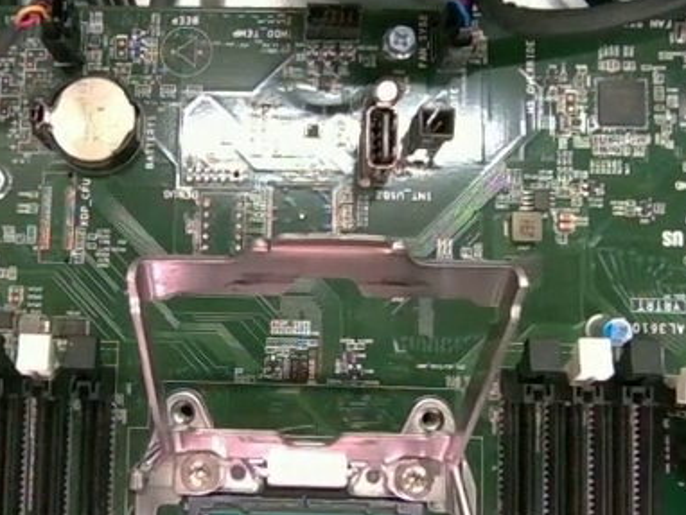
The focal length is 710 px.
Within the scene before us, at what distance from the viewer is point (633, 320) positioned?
170mm

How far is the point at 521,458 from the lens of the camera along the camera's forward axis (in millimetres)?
160

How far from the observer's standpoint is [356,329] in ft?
0.535

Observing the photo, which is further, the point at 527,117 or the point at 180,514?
the point at 527,117

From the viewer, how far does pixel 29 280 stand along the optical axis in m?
0.157

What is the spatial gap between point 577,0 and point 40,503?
0.178 m

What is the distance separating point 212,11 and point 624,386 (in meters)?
0.125

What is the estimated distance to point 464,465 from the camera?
159 mm

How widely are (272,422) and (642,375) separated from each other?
7.8cm

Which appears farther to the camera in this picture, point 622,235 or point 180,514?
point 622,235

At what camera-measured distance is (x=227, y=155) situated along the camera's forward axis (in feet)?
0.545

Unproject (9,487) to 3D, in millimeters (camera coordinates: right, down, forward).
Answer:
(-74, 51, 147)

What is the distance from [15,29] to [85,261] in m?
0.052

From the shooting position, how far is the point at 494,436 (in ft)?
0.528

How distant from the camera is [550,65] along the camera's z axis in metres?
0.176

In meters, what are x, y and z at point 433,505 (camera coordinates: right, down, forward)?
(0.020, 0.055, 0.157)

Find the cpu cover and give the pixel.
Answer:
(327, 279)

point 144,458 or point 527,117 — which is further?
point 527,117
